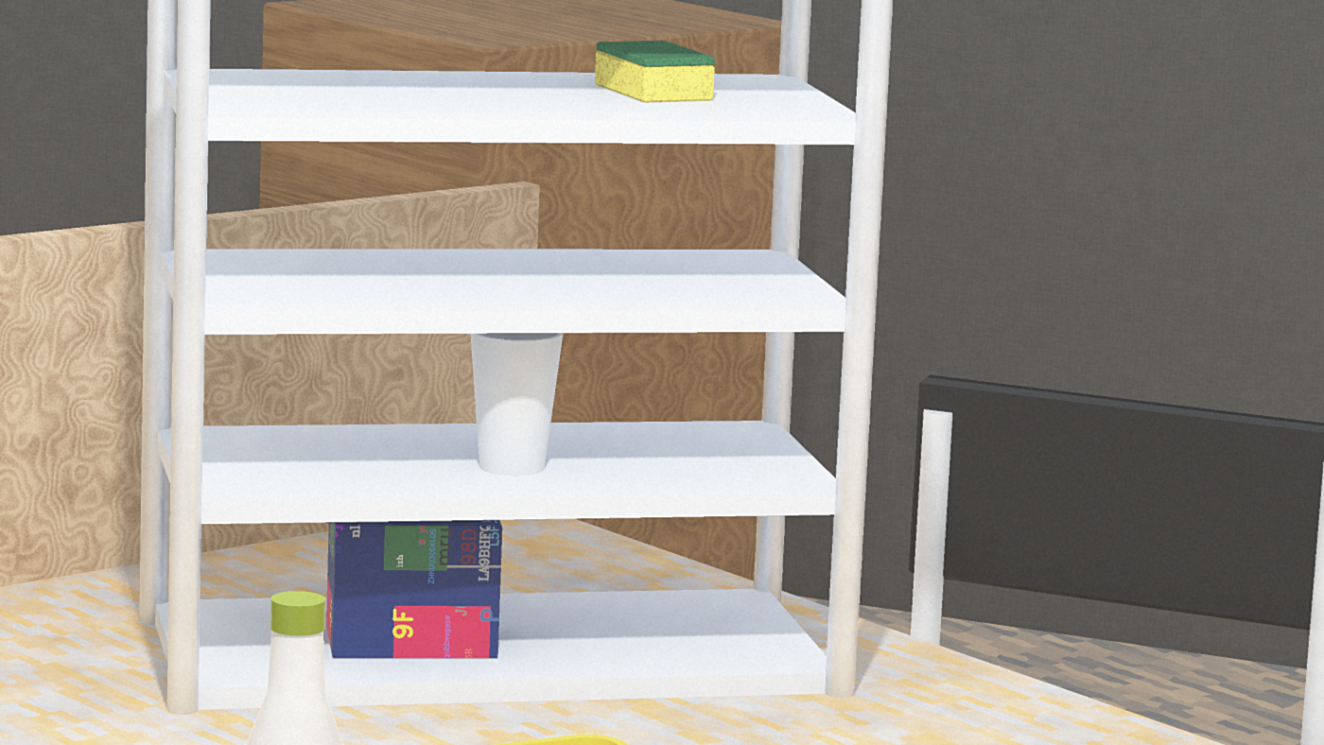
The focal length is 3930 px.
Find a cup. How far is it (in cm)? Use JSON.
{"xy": [514, 399], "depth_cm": 277.8}
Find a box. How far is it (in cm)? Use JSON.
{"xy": [414, 589], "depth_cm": 279.4}
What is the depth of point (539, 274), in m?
2.833
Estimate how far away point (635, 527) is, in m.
4.997
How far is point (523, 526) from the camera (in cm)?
323.5
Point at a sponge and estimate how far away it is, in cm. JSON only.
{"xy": [654, 71], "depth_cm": 276.9}
